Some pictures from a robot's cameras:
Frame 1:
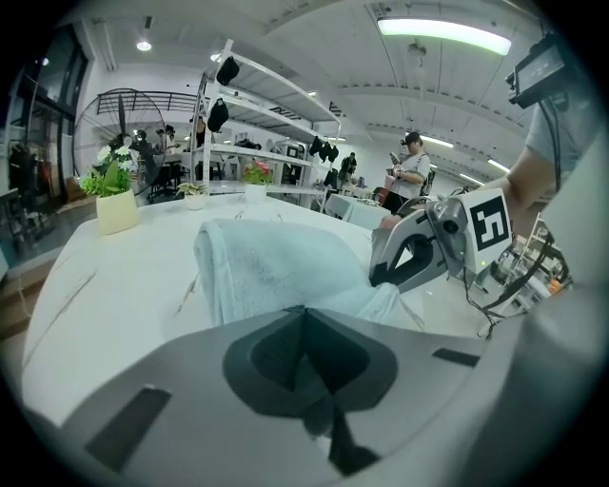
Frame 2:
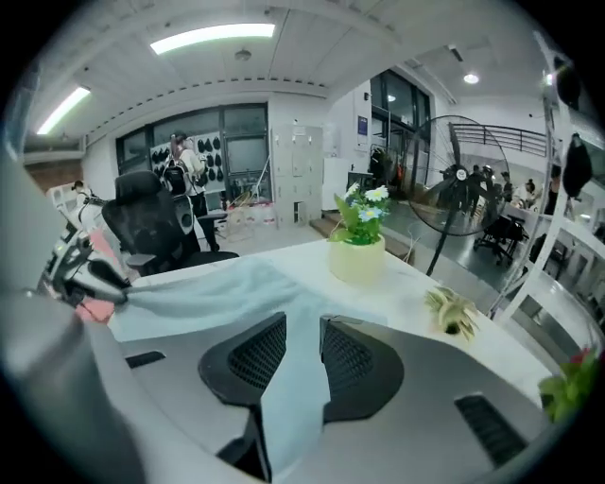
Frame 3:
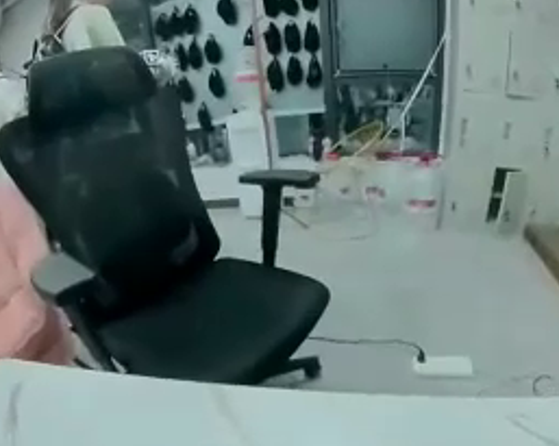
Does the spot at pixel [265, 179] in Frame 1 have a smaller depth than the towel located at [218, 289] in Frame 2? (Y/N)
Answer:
N
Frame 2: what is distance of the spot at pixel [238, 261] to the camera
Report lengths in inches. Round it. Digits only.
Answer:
14
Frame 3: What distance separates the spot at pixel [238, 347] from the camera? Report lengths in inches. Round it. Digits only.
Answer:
27
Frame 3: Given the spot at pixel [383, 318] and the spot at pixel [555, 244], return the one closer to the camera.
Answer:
spot at pixel [383, 318]
